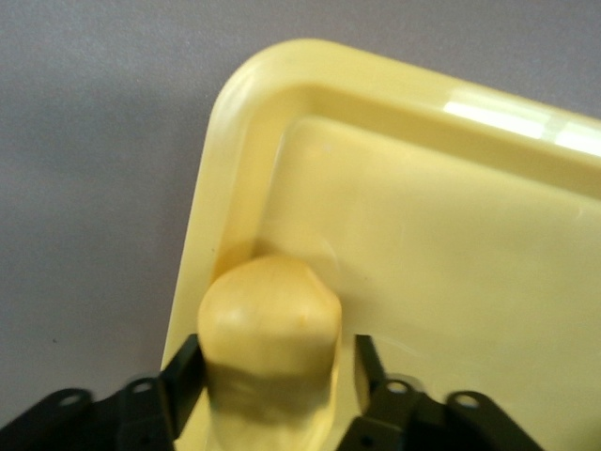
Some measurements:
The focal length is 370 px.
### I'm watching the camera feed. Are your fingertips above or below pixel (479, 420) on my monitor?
Above

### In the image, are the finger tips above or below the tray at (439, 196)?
Below

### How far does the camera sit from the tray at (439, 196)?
Roughly 0.153 m

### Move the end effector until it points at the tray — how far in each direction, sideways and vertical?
Right: 0.067 m, up: 0.077 m

